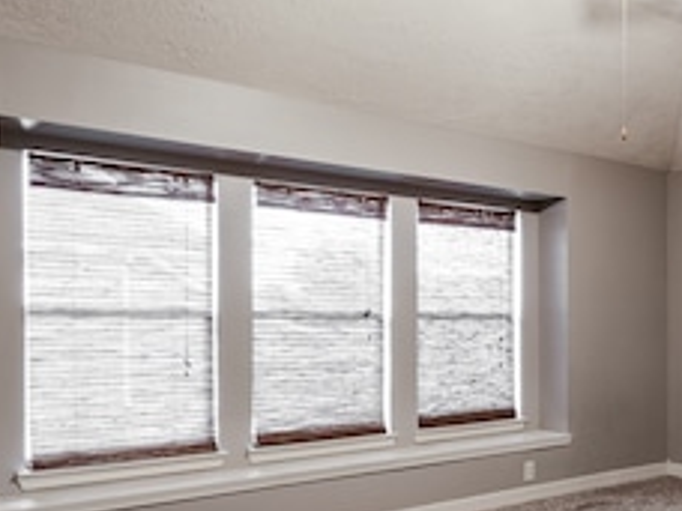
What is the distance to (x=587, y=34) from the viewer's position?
15.9 ft

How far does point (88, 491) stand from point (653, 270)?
4025 mm

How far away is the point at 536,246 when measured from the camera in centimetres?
602

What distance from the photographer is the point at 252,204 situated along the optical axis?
5.02 m

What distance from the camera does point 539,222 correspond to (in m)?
6.03

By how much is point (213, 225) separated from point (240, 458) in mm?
1262

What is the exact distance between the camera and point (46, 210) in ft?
15.1

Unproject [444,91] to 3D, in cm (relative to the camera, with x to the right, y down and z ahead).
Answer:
(62, -93, 500)

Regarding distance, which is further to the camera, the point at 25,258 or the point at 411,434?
the point at 411,434

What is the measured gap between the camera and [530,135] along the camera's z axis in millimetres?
5557

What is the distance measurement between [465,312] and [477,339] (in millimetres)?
208

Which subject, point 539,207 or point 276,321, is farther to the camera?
point 539,207

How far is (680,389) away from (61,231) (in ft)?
14.0

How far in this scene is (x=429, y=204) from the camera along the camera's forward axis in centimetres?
563

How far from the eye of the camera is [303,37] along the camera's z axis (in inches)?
176

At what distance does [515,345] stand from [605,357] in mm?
665

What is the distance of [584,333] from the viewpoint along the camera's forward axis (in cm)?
582

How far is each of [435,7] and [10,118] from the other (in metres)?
1.96

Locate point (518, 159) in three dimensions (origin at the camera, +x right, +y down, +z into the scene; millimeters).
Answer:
(1172, -622, 5577)

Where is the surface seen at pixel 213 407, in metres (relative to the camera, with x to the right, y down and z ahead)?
(-0.62, 0.82, 4.88)
